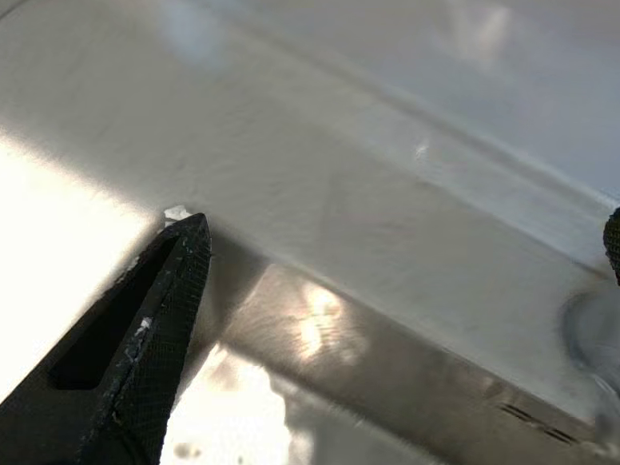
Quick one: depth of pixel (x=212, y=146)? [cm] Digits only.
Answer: 32.1
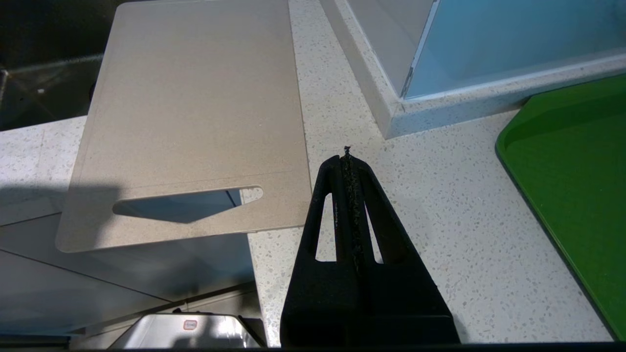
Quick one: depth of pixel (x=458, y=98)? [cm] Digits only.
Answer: 32.3
